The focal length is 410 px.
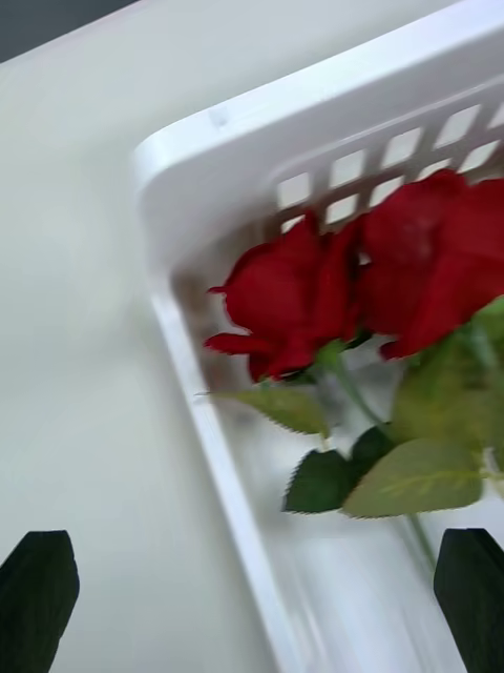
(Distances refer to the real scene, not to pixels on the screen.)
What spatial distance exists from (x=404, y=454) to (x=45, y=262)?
245mm

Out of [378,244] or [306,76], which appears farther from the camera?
[378,244]

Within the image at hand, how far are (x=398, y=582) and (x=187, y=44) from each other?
353mm

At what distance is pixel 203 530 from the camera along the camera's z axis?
0.248 m

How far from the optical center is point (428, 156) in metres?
0.191

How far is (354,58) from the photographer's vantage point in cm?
13.9

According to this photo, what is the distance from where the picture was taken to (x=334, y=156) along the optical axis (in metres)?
0.172

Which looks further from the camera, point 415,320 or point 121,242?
point 121,242

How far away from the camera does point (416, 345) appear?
0.554ft

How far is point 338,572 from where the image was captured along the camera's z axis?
0.746ft

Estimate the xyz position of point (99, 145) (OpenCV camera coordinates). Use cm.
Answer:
(-9.9, -12.9, 27.4)

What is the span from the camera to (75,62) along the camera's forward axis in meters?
0.281

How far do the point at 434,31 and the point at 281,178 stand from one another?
70mm

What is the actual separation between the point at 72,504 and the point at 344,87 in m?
0.266

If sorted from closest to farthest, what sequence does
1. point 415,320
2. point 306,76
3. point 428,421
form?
point 306,76, point 415,320, point 428,421

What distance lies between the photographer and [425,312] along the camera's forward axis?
159 millimetres

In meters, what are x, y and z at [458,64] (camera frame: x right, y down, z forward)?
(0.074, -0.096, 0.143)

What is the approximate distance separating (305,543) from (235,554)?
44 millimetres

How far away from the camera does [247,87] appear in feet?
0.867

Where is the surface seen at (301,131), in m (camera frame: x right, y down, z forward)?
(0.021, -0.077, 0.153)

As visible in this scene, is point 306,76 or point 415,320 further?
point 415,320

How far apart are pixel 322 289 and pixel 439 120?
0.085 m

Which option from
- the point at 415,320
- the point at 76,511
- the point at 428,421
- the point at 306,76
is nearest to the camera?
the point at 306,76
